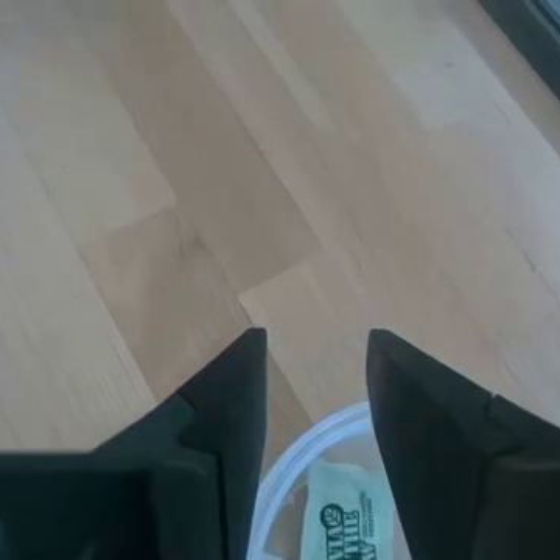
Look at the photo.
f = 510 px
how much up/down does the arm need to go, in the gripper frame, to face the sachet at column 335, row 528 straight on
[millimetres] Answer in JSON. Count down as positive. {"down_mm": 90}
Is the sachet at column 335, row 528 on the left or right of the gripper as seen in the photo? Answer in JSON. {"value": "right"}
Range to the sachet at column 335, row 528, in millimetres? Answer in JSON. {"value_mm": 180}
